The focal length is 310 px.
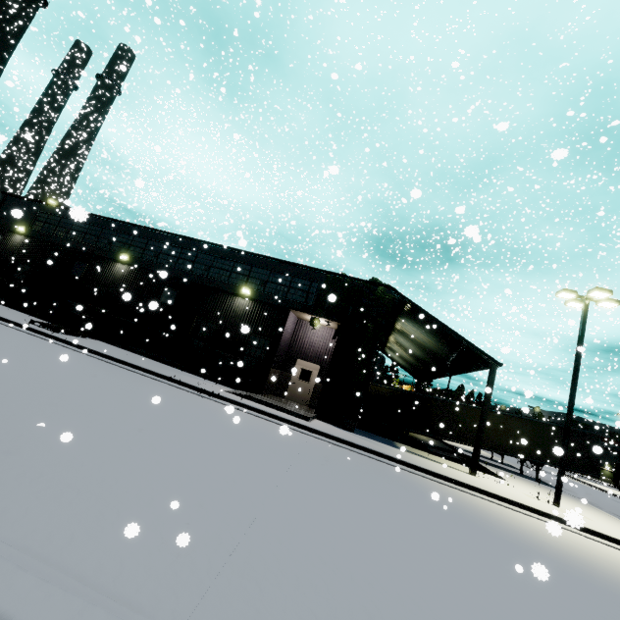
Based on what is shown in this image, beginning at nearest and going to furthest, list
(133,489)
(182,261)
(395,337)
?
(133,489) < (182,261) < (395,337)

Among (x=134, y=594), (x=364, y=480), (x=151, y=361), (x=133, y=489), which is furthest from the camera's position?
(x=151, y=361)

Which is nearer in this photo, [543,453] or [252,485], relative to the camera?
[252,485]

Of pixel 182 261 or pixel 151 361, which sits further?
pixel 182 261

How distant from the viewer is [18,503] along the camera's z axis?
348 centimetres

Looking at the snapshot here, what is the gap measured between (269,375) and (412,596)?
13.7 metres

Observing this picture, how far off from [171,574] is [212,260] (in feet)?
60.0

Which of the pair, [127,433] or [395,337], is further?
[395,337]

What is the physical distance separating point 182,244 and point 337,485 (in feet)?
58.0

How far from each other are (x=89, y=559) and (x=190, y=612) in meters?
1.12

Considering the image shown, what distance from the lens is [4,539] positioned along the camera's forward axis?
9.68 ft

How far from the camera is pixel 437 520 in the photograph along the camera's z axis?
7510mm

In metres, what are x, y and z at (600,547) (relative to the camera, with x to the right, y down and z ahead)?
(9.35, 7.65, 10.07)

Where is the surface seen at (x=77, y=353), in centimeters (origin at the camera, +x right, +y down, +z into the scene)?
(-1043, 197, 1417)

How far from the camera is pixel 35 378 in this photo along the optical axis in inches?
330

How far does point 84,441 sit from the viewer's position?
5.55 metres

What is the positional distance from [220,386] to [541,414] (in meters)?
85.3

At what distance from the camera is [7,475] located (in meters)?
3.92

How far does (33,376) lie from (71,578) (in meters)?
7.98

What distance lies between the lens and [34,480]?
13.0 ft

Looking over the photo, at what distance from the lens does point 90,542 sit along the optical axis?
3.28 metres

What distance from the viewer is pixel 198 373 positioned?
1798 centimetres

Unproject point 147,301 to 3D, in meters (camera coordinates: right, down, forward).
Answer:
(-10.19, -0.51, 19.75)
